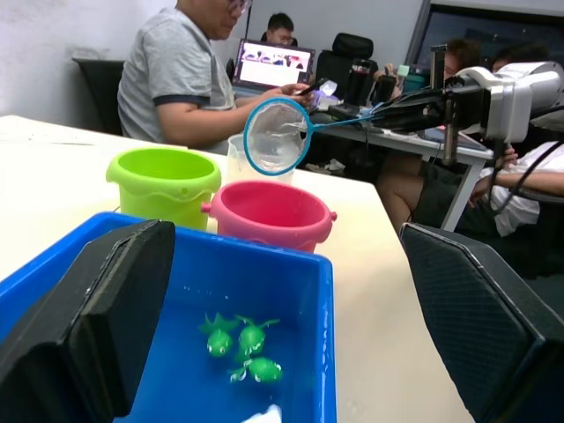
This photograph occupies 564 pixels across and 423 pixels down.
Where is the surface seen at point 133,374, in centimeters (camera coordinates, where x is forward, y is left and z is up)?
(6.8, 2.9, -3.2)

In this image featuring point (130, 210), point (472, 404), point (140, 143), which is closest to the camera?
point (472, 404)

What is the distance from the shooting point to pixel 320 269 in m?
0.256

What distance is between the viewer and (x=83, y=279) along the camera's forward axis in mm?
60

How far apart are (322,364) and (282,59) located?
1345mm

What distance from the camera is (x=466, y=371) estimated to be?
68mm

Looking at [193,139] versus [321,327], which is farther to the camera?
[193,139]

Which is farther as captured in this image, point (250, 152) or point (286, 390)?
point (250, 152)

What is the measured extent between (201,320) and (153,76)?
735 millimetres

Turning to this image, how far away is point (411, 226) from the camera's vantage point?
0.304ft

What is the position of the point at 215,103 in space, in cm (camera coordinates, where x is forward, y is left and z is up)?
(94.9, 17.7, 29.4)

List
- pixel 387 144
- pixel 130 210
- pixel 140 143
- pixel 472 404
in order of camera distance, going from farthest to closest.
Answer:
pixel 387 144
pixel 140 143
pixel 130 210
pixel 472 404

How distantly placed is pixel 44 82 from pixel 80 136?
0.251 metres

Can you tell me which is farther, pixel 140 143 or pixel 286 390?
pixel 140 143

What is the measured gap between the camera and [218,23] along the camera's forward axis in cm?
93.6

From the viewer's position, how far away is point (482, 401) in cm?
6.4

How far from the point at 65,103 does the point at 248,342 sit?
0.871 meters

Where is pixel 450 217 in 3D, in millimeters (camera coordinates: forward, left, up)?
(1259, -621, -21)

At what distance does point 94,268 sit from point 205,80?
883mm

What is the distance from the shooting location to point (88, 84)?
0.839 m

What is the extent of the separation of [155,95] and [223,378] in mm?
764

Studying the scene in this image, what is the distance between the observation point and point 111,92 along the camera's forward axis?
0.897m

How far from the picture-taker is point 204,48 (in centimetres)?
90.5
